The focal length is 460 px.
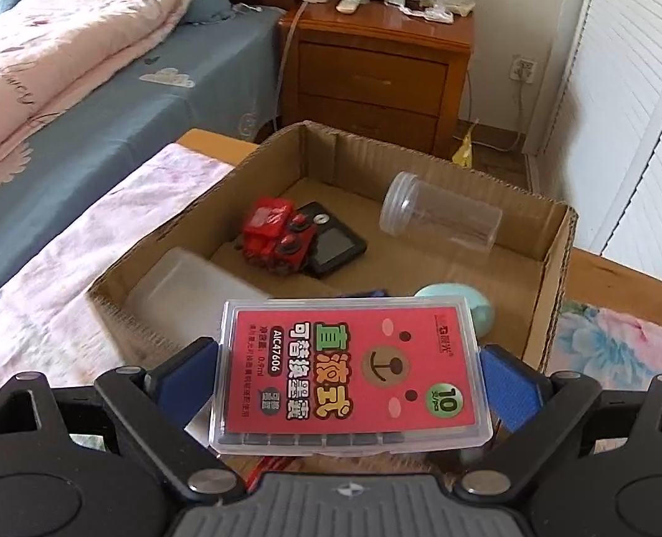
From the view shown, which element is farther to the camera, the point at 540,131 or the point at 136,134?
the point at 540,131

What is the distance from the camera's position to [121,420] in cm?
7.2

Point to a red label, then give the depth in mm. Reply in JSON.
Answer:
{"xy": [351, 371], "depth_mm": 133}

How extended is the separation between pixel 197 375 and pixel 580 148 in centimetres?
117.7

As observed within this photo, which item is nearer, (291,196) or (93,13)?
(291,196)

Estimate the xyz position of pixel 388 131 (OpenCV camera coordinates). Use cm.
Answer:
(15.0, -36.0, 117.8)

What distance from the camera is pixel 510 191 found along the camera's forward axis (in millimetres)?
345

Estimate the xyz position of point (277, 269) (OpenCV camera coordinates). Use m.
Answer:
(-0.039, 0.001, 0.337)

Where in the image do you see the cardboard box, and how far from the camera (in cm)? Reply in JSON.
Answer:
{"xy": [555, 284], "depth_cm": 28.4}

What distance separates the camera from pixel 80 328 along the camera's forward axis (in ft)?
1.067

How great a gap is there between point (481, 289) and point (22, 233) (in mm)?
559

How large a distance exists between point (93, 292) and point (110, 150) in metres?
0.487

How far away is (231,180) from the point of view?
1.131ft

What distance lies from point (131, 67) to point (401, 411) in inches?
38.44

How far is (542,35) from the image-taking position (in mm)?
1204

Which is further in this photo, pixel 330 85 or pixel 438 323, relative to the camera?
pixel 330 85

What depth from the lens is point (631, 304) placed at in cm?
35.4

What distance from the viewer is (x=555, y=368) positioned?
31.0 centimetres

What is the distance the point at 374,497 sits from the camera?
5.6 cm
